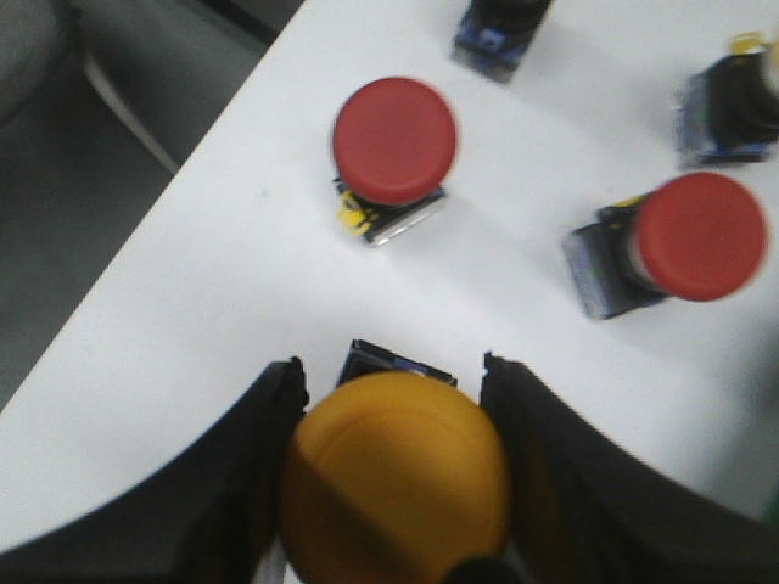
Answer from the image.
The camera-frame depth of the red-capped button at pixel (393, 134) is 17 cm.
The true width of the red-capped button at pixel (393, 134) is 4 cm.
